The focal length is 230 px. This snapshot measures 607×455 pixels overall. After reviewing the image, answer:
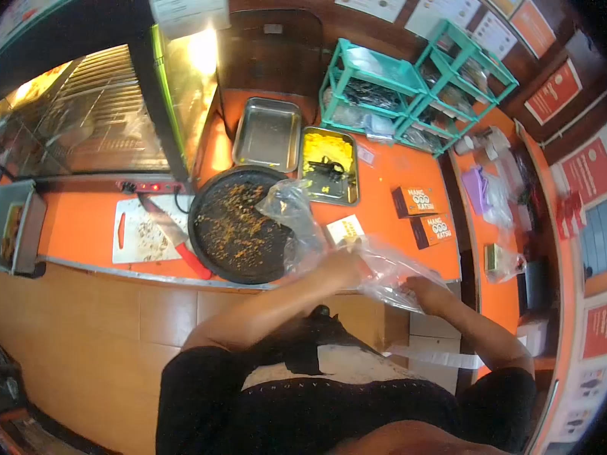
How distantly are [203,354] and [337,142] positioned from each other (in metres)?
0.82

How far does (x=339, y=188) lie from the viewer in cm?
82.2

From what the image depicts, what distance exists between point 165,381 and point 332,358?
0.843 ft

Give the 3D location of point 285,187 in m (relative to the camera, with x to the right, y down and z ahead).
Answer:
(-0.049, -0.111, 0.644)

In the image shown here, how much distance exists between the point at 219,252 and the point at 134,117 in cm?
41.0

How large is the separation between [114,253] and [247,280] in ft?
1.45

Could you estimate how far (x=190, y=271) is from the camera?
0.59 meters

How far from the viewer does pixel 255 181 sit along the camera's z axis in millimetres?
705

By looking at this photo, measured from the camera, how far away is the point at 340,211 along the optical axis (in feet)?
2.53

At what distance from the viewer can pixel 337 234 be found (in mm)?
694

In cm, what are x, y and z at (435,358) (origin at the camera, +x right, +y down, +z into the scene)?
(66.0, 63.4, 87.5)

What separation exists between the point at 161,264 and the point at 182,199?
20.9 centimetres

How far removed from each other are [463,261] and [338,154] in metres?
1.02

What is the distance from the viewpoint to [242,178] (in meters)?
0.69

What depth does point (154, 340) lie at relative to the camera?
1.19m

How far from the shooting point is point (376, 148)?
0.92 metres

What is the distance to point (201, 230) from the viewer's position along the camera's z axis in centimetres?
60.8

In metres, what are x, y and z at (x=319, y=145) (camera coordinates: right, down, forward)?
(0.064, -0.312, 0.855)
